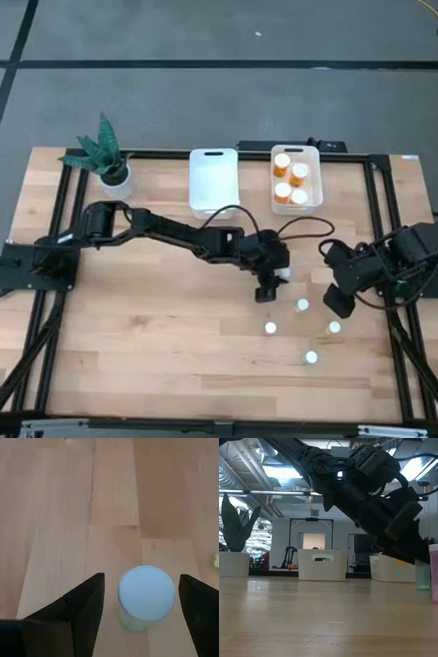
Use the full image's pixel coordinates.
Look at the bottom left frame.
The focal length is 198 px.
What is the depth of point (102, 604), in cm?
9.7
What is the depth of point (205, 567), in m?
0.165
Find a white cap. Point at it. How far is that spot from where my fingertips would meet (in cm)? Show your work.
Where the fingertips would meet: at (142, 583), depth ≈ 11.0 cm
White cap: at (146, 595), depth ≈ 8.8 cm
Ahead = object depth - fingertip depth = 8.8 - 11.0 = -2.2 cm
Right of the fingertips ≈ 0.0 cm
Down from the fingertips ≈ 0.1 cm
Distance = sqrt(ahead^2 + right^2 + down^2) = sqrt((-2.2)^2 + 0.0^2 + 0.1^2) = 2.2 cm
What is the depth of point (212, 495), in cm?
20.6
